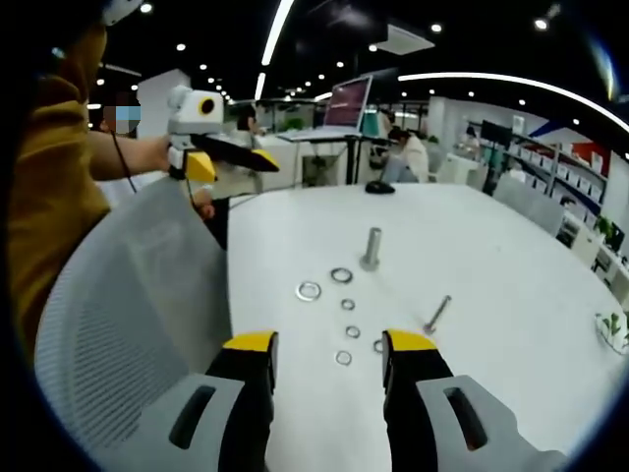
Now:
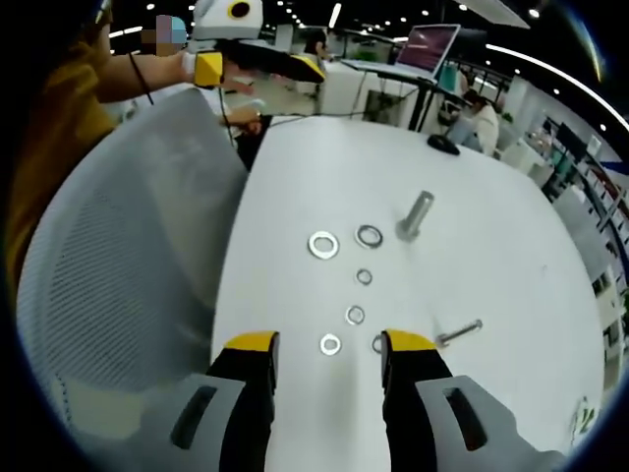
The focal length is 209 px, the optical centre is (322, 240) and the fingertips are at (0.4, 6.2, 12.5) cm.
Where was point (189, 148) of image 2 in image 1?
[175, 232]
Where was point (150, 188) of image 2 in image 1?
[143, 271]
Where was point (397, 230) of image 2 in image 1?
[361, 264]
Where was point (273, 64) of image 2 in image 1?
[237, 157]
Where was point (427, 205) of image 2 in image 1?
[377, 237]
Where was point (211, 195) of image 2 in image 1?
[195, 274]
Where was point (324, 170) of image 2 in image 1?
[289, 236]
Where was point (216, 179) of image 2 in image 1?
[196, 259]
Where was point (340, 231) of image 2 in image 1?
[317, 278]
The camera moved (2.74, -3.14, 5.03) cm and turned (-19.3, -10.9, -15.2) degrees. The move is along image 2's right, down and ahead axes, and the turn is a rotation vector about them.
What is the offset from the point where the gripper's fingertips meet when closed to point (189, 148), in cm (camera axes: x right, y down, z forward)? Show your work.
In image 1: (175, 232)
Lens distortion: too large to triangulate
Depth ≈ 20.2 cm
Right of the camera ≈ -16.5 cm
Down from the camera ≈ -11.3 cm
Offset = (right, down, depth) - fingertips = (-16.5, -11.3, 20.2) - (0.4, 6.2, 12.5) = (-16.9, -17.5, 7.7) cm
Would the fingertips close on that exact spot? no
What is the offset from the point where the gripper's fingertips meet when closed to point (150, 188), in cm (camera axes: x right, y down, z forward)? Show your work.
In image 1: (143, 271)
Lens distortion: too large to triangulate
Depth ≈ 14.2 cm
Right of the camera ≈ -16.1 cm
Down from the camera ≈ -4.9 cm
Offset = (right, down, depth) - fingertips = (-16.1, -4.9, 14.2) - (0.4, 6.2, 12.5) = (-16.5, -11.1, 1.7) cm
Would the fingertips close on that exact spot? no
